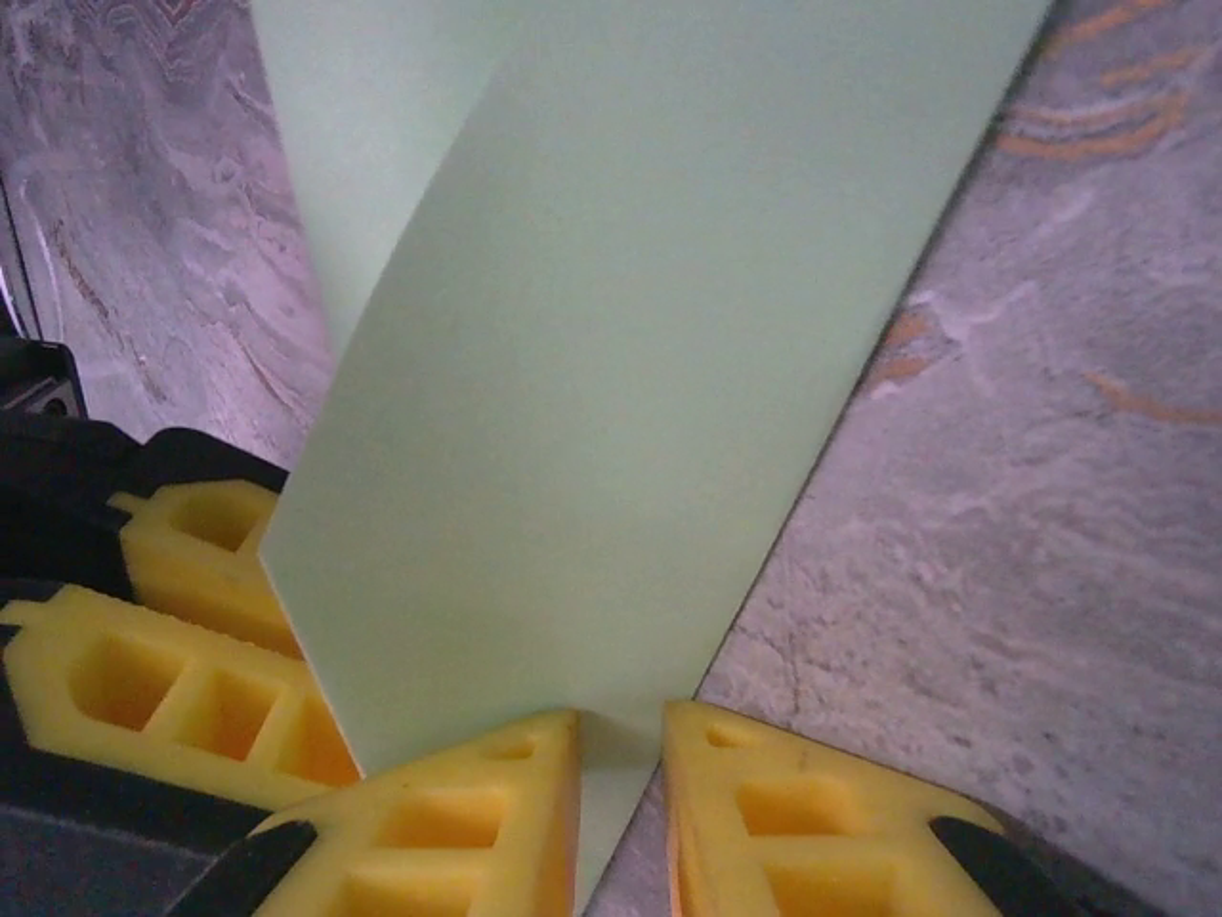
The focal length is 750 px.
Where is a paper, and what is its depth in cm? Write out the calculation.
Pixel: (655, 256)
Edge pixels: (401, 240), (816, 453)
Size in the image = √((816 − 401)² + (453 − 240)²) = 466 px
True size ≈ 4.5 cm
Depth = focal length × true size / size in the image = 750 × 4.5 / 466 = 7.2 cm
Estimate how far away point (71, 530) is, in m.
0.09
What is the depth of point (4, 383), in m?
0.12
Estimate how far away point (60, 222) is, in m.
0.27
